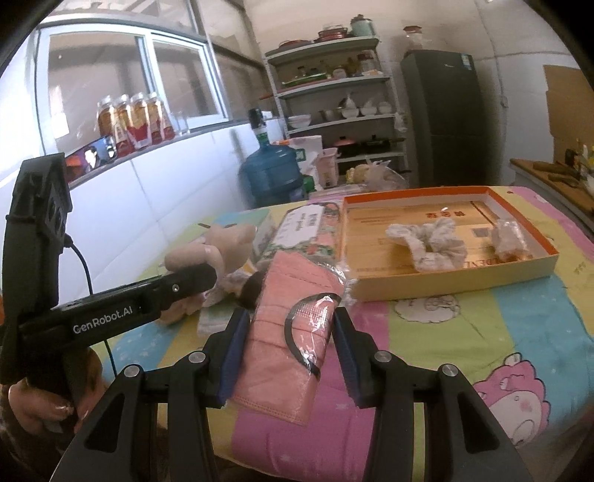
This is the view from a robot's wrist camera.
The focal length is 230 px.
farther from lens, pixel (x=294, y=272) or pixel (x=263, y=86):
pixel (x=263, y=86)
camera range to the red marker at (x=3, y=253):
not in frame
